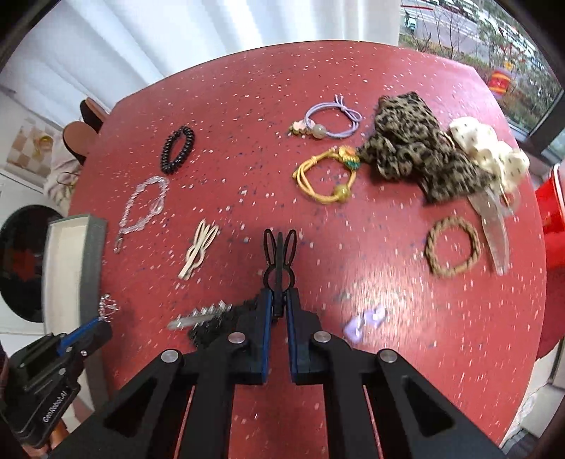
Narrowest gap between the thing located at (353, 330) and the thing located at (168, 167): 22 centimetres
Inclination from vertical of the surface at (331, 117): 90°
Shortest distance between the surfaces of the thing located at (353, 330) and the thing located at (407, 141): 9 centimetres
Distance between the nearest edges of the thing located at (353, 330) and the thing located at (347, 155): 8 centimetres
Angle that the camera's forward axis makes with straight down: 19°
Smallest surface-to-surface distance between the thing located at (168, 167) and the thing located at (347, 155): 13 centimetres
